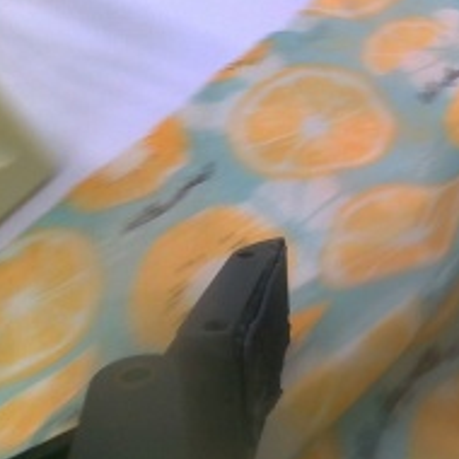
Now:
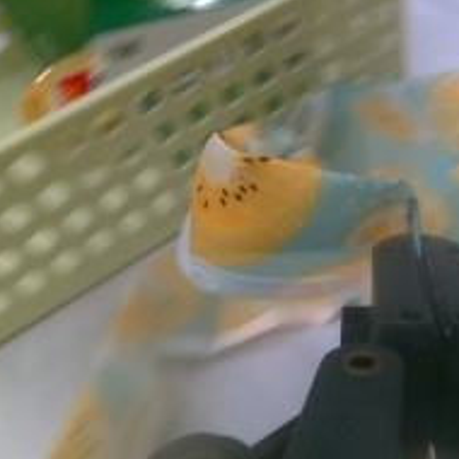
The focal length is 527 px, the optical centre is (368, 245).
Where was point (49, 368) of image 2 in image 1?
out of view
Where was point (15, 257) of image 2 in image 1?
out of view
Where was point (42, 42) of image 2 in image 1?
out of view
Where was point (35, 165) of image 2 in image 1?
out of view
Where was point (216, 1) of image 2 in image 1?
out of view
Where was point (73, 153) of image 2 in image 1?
out of view
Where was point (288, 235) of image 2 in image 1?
out of view
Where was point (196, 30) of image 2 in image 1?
out of view
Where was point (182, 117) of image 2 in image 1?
out of view
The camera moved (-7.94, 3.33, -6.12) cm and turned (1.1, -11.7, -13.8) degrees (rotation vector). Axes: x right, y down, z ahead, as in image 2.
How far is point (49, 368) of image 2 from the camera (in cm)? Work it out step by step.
In image 1: out of view, so can't triangulate
Depth by eye: about 20.9 cm
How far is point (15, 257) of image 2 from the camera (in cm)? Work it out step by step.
In image 1: out of view, so can't triangulate
Depth by eye: about 19.4 cm
